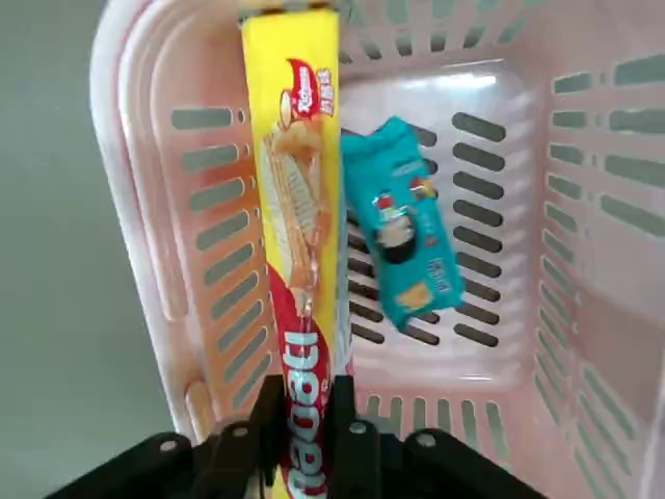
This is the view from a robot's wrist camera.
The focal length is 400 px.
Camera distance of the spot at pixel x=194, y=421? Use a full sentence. The spot at pixel x=194, y=421 sits 17.3 centimetres from the camera.
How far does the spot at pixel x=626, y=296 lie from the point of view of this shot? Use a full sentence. From the lens, the spot at pixel x=626, y=296 is about 15.4 centimetres away.
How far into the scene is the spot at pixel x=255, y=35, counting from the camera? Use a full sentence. The spot at pixel x=255, y=35 is at a depth of 10.3 centimetres.
